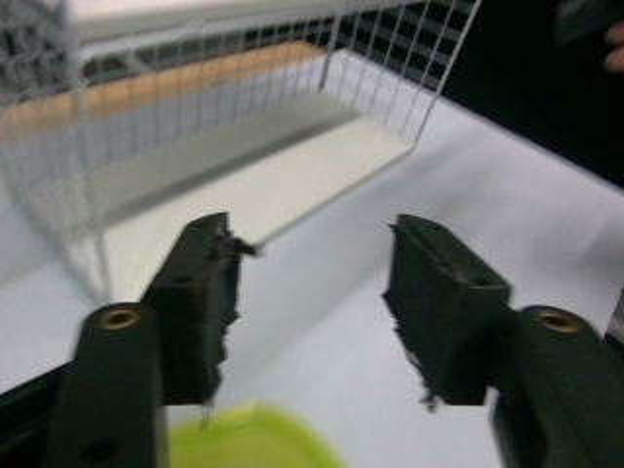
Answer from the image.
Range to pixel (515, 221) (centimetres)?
about 47.4 cm

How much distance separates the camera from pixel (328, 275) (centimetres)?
about 35.8 cm

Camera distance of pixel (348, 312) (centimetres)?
about 33.5 cm

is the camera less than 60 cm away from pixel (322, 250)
yes

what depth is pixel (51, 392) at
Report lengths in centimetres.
about 6.2 cm

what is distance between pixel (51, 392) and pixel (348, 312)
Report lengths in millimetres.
about 284 mm

